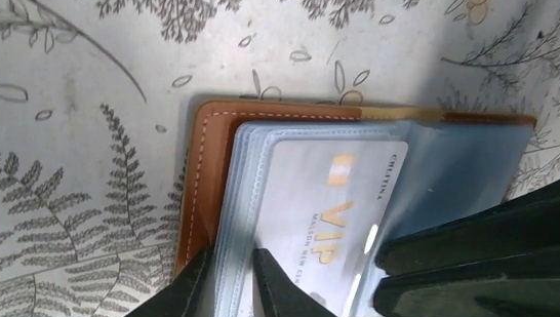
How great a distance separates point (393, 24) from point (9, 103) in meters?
0.118

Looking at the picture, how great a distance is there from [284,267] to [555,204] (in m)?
0.094

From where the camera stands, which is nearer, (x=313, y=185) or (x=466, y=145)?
(x=313, y=185)

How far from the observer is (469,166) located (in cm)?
18.7

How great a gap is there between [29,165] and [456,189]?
0.527ft

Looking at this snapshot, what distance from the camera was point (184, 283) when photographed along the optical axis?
0.336 ft

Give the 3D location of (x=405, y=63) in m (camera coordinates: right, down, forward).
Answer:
(0.043, -0.033, 0.161)

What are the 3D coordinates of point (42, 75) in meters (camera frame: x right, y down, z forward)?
(-0.058, -0.020, 0.105)

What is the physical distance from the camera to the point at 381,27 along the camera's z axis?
150 mm

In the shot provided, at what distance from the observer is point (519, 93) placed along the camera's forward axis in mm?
200

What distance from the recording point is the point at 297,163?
142 millimetres

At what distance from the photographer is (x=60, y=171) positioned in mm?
116

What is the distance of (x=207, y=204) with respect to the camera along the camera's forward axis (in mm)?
139

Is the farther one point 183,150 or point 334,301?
point 334,301

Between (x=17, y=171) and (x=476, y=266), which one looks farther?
(x=476, y=266)

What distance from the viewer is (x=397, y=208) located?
0.175 meters

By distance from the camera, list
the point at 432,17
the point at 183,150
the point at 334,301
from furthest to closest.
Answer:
the point at 334,301 > the point at 432,17 > the point at 183,150

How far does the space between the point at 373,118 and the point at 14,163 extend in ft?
0.381

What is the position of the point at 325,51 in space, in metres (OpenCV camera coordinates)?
(0.014, -0.033, 0.143)

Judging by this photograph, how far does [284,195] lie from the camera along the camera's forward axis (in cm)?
14.5

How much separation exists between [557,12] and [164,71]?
162 mm

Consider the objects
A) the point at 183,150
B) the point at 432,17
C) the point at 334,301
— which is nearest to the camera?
the point at 183,150
